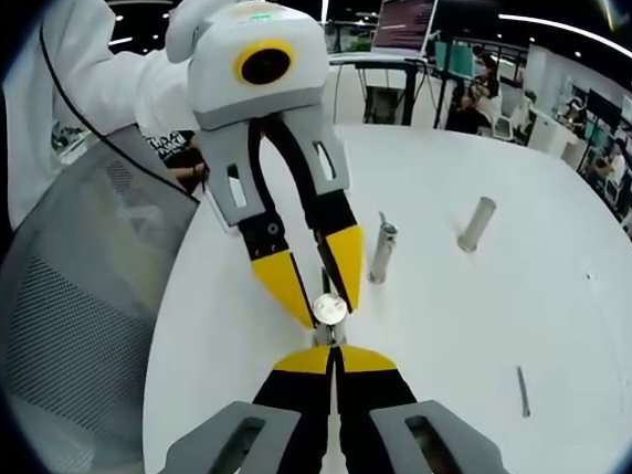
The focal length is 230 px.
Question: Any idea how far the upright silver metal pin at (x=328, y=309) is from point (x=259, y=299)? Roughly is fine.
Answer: 4 inches

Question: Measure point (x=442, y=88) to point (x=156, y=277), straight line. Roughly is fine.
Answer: 81 inches

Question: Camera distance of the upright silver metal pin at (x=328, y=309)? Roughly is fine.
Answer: 5 inches

